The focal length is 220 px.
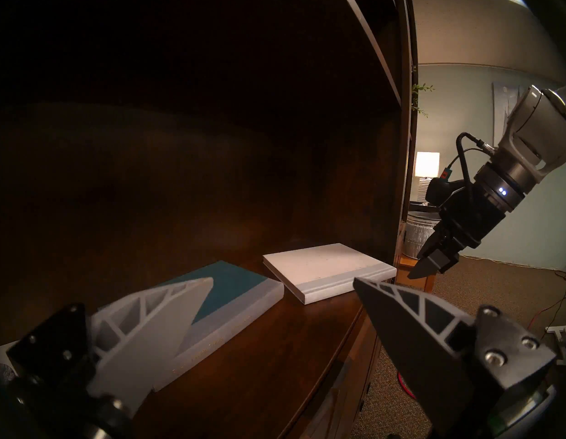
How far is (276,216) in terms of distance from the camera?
0.622 metres

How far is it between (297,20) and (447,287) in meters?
2.414

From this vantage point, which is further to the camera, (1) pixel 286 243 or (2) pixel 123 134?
(1) pixel 286 243

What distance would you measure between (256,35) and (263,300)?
0.358 m

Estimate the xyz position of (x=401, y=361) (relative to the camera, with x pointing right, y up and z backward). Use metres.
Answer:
(0.043, -0.051, -0.072)

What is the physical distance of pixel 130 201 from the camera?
299 millimetres

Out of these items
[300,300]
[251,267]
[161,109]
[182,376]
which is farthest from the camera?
[251,267]

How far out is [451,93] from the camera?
8.144ft

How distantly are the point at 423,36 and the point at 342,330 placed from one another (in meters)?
3.753

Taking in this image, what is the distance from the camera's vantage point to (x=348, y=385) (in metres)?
0.292

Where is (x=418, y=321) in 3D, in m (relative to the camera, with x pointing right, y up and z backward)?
(0.044, -0.033, -0.066)

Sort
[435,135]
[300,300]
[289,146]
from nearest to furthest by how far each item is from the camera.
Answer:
1. [300,300]
2. [289,146]
3. [435,135]

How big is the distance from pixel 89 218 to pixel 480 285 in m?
2.813

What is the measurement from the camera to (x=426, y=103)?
266.7cm

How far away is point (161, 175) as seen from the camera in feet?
1.099

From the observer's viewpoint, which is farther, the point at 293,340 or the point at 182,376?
the point at 293,340

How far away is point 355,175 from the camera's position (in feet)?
1.948

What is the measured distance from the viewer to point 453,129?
2.566 m

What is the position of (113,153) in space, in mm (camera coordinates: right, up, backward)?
(-229, 90, -269)

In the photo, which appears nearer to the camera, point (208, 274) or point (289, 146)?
point (208, 274)

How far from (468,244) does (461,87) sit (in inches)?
135.14

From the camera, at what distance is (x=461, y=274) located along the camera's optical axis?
6.961ft

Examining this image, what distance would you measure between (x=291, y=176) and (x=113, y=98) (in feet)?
1.578
